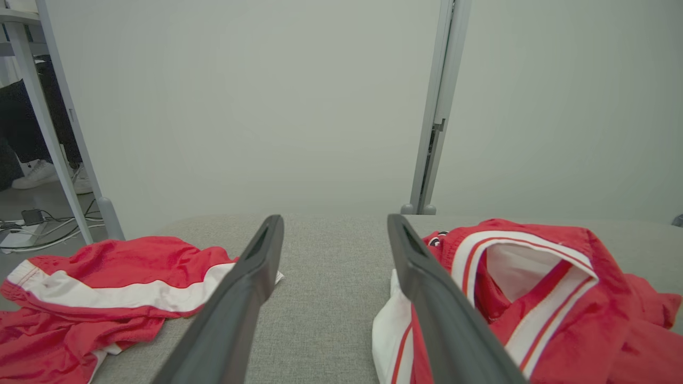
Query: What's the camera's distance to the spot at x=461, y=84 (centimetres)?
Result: 67 cm
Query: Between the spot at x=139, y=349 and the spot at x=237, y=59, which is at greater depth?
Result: the spot at x=237, y=59
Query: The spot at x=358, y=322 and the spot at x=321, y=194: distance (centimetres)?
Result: 57 cm
